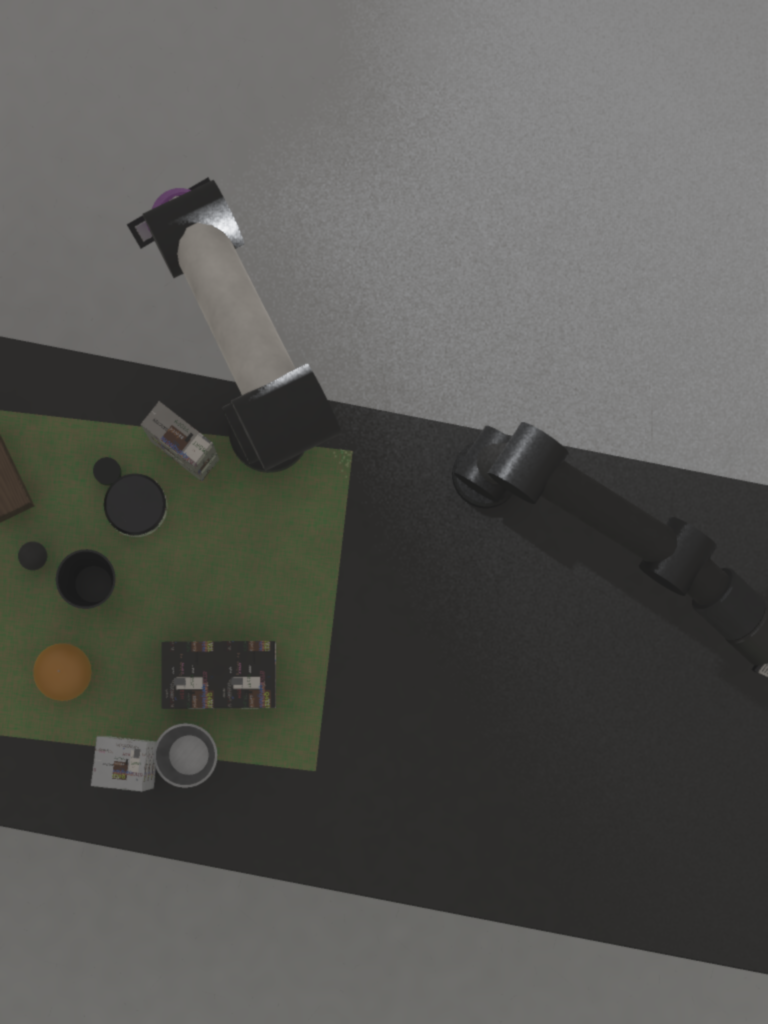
Identify the one closer to the camera: the box located at [218, 674] or the spot at [267, 298].
1) the spot at [267, 298] 2) the box located at [218, 674]
2
What's the camera depth reading for the cup located at [85, 579]?
1) 1.03 meters 2) 0.59 meters 3) 1.81 meters 4) 3.18 meters
4
Find out if the spot at [233, 703] is farther than 6 meters from the camera
1) Yes 2) No
2
What's the range from the camera to the can located at [135, 505]?
1) 3.17 meters 2) 4.60 meters 3) 2.18 meters 4) 1.50 meters
1
Give me the depth of the spot at [9, 504].
1) 1.80 meters 2) 3.14 meters 3) 1.03 meters
2
I'd like the distance from the camera to the spot at [124, 499].
1) 4.83 meters 2) 2.08 meters 3) 3.17 meters 4) 7.35 meters
3
